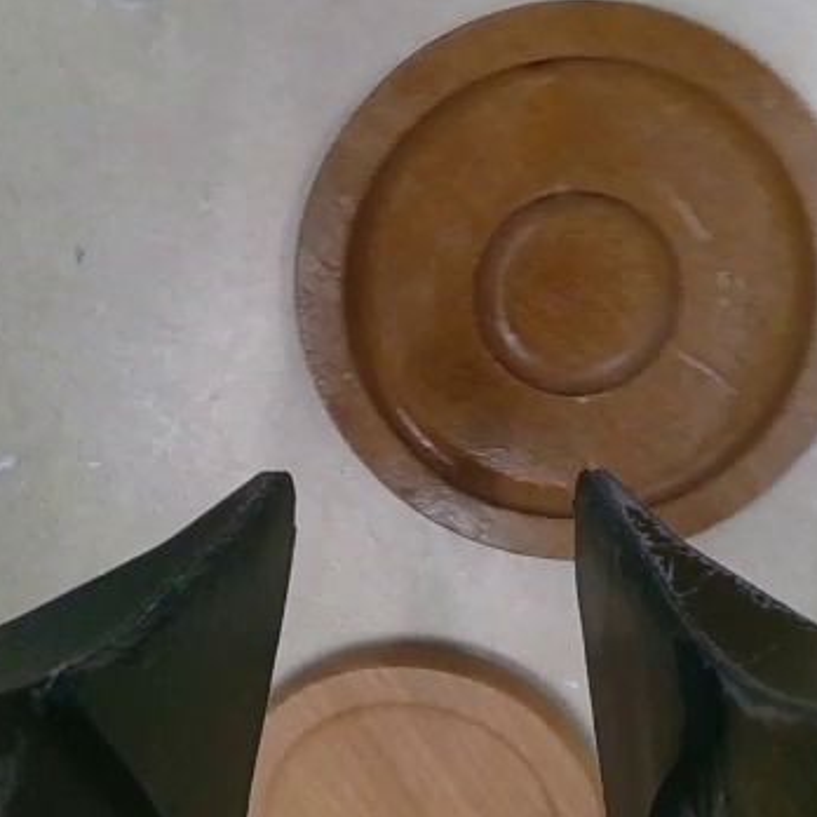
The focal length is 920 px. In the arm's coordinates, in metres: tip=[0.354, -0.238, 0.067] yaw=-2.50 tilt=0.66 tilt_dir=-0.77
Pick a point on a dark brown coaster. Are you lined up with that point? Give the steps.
Dark brown coaster: at (583, 238)
Where the gripper would land if lowered vertically: (463, 425)
Error right in the picture ≈ 0.023 m
Error up in the picture ≈ 0.038 m
Picture right, in the arm's axes = (cos(yaw), sin(yaw)) = (cos(-2.50), sin(-2.50)) = (-0.801, -0.598)
Picture up, in the arm's axes = (-sin(yaw), cos(yaw)) = (0.598, -0.801)
Move = error right × picture right + error up × picture up = 0.023 × (-0.801, -0.598) + 0.038 × (0.598, -0.801) = (0.004, -0.044) m
New position = tip + move = (0.354, -0.238) + (0.004, -0.044) = (0.358, -0.282) m
Distance to move = √(0.004² + (-0.044)²) = 0.044 m
Lined up (within 0.02 m)? 0.044 ≥ 0.02, so no
